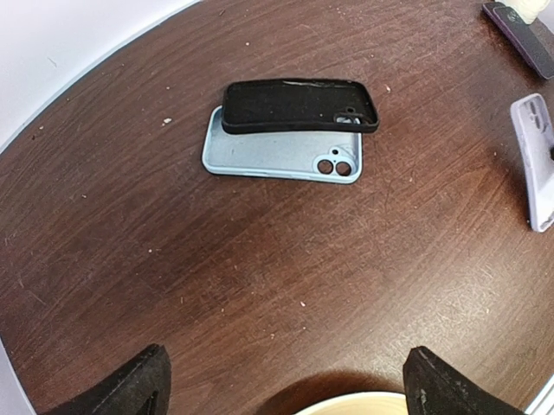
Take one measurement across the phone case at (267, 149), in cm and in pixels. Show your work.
True size ≈ 15.5 cm
Endpoints: (206, 138), (361, 167)
Apparent size = √((361 - 206)² + (167 - 138)²) = 158 px
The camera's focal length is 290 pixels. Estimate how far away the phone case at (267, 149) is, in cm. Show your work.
Depth = focal length · true size / apparent size = 290 · 15.5 / 158 = 28.4 cm
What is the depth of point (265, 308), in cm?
24.8
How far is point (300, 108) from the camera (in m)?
0.272
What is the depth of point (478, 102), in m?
0.298
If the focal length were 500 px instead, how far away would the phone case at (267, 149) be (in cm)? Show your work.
Depth = focal length · true size / apparent size = 500 · 15.5 / 158 = 49.1 cm
